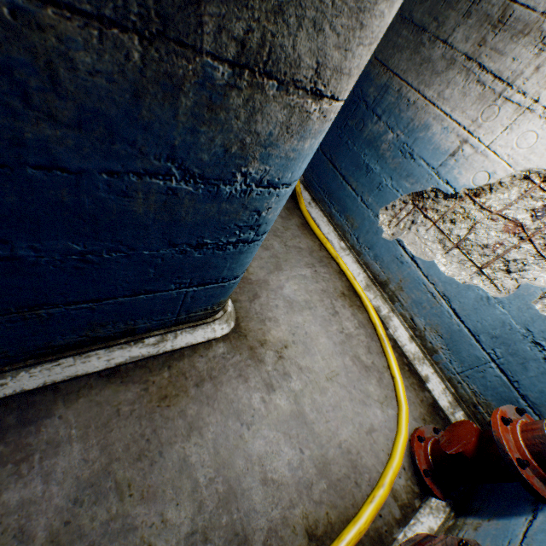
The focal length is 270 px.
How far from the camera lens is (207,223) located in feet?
3.49

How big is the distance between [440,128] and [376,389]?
2.23 meters

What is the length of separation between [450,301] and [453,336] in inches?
12.1

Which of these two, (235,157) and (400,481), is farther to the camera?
(400,481)

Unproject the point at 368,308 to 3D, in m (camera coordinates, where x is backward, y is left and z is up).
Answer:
(-2.80, -0.97, -0.36)

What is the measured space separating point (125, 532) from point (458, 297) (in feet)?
8.69

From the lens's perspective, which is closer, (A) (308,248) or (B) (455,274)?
(B) (455,274)

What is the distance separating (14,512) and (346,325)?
2345 millimetres

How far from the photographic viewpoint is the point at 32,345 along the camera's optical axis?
1.22m

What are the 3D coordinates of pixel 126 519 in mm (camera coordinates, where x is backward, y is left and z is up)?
(-1244, 667, -1126)

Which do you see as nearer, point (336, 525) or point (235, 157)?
point (235, 157)

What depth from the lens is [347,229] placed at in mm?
3135

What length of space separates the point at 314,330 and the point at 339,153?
203cm

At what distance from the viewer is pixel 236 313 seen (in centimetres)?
215

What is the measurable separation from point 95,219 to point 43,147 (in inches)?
9.7

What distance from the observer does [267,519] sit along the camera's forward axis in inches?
57.6

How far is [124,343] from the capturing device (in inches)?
60.9

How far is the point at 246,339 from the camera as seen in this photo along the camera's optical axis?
2053 millimetres

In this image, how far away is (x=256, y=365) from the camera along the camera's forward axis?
6.43 ft

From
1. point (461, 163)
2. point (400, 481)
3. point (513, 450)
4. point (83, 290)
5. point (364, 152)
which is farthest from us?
point (364, 152)

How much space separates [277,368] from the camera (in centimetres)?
201

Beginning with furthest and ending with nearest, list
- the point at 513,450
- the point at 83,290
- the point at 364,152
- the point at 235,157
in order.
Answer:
the point at 364,152, the point at 513,450, the point at 83,290, the point at 235,157

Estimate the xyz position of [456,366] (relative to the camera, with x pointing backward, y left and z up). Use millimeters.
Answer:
(-2375, -1599, -813)
